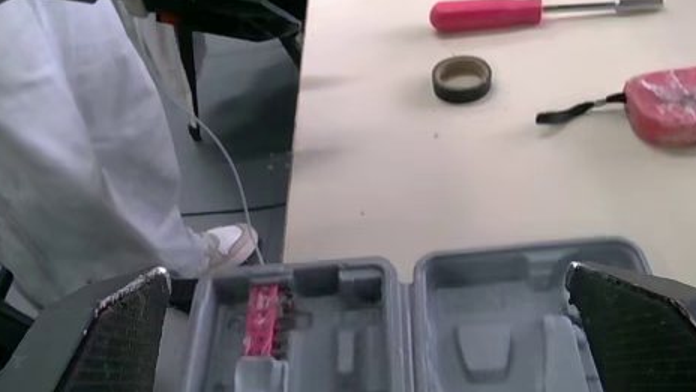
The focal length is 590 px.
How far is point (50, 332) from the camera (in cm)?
7.0
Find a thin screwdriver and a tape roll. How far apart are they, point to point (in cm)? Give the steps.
Thin screwdriver: pixel (483, 14), depth ≈ 46.9 cm
Tape roll: pixel (462, 77), depth ≈ 45.1 cm
Offset across the image ≈ 6.0 cm
Depth offset = 46.9 - 45.1 = 1.8 cm
Total distance = √(offset across the image² + depth offset²) = √(6.0² + 1.8²) = 6.3 cm
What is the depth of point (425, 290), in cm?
32.6
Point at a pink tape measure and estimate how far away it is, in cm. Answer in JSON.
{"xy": [680, 108], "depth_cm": 36.0}
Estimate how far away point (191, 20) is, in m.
0.391
